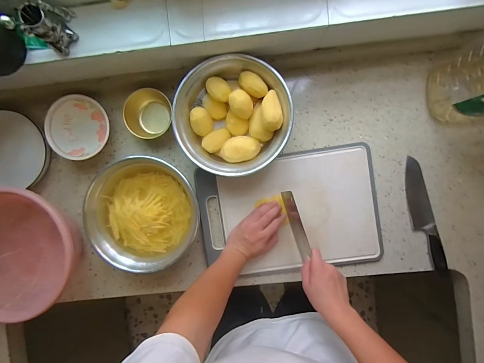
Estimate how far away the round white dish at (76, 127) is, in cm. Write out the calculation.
Edges: (76, 94), (76, 161)
True size across the line of sight ≈ 16.3 cm
Size in pixels = 161 - 94 = 67 px
Focal length ≈ 250 px
Depth = focal length · true size / size in pixels = 250 · 16.3 / 67 = 60.8 cm
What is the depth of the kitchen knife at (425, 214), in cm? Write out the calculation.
Edges: (407, 156), (439, 271)
True size across the line of sight ≈ 28.2 cm
Size in pixels = √((439 - 407)² + (271 - 156)²) = 119 px
Depth = focal length · true size / size in pixels = 250 · 28.2 / 119 = 59.2 cm
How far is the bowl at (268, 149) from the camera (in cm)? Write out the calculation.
Edges: (232, 53), (232, 177)
True size across the line of sight ≈ 28.3 cm
Size in pixels = 177 - 53 = 124 px
Depth = focal length · true size / size in pixels = 250 · 28.3 / 124 = 57.1 cm
